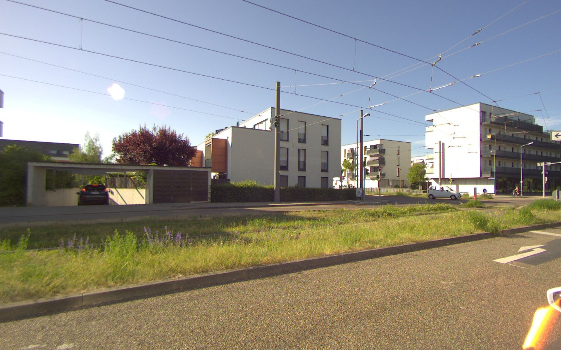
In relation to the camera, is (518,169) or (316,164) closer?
(316,164)

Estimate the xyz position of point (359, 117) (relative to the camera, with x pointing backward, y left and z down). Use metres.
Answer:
(-33.91, -9.03, -6.72)

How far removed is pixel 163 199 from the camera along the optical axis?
20.5m

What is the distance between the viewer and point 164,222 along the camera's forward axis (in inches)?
380

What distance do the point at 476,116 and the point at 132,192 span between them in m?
57.5

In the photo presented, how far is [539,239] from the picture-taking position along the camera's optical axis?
747cm

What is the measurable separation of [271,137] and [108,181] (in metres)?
16.8

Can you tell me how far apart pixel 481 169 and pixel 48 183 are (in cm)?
6166

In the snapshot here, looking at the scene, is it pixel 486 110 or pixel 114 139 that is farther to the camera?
pixel 486 110

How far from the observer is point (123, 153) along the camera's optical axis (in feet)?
97.3

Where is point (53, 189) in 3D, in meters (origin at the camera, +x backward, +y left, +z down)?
(-22.15, 17.65, 0.91)

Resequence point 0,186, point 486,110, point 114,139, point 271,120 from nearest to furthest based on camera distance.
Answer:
point 0,186 < point 271,120 < point 114,139 < point 486,110

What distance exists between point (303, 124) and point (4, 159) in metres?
24.5

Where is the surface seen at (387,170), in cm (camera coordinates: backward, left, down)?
(-7650, -2777, -170)

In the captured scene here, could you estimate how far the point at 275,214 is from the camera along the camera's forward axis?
12.9m

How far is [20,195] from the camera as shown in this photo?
705 inches

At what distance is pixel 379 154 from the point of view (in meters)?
74.5

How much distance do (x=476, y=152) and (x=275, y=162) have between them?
1822 inches

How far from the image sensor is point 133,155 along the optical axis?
95.5ft

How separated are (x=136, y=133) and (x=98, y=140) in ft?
105

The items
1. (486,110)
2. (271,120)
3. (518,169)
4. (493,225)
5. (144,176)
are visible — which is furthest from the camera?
(518,169)

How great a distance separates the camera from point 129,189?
2642cm

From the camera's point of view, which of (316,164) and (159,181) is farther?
(316,164)
